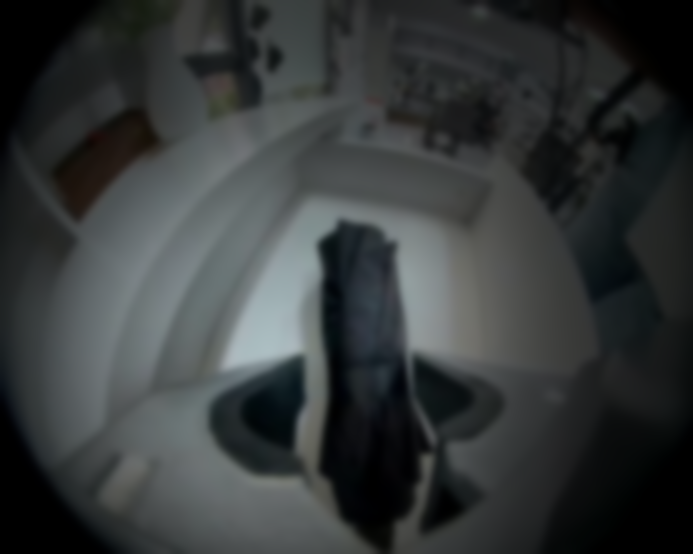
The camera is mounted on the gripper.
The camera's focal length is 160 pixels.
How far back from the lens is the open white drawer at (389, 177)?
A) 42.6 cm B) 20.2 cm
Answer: B) 20.2 cm
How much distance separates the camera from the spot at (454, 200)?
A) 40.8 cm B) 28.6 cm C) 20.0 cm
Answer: C) 20.0 cm
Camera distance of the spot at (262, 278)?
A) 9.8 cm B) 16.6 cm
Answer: B) 16.6 cm
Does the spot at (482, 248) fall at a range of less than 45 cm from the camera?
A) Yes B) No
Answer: A) Yes
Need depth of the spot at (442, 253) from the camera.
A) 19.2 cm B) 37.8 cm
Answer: A) 19.2 cm
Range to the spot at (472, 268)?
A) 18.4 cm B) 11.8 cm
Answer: A) 18.4 cm
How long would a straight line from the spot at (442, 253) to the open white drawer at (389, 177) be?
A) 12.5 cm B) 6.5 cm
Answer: A) 12.5 cm
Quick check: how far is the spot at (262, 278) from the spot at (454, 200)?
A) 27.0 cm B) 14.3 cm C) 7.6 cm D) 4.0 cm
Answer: A) 27.0 cm
